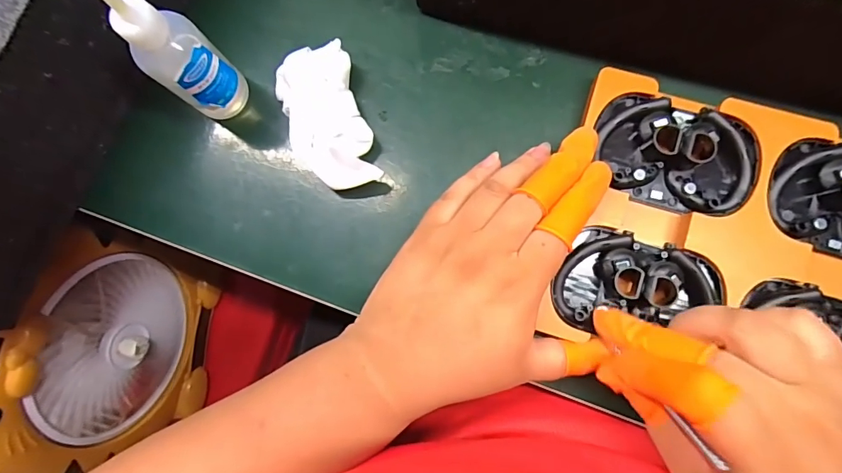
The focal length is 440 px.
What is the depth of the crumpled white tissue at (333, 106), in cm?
26.5
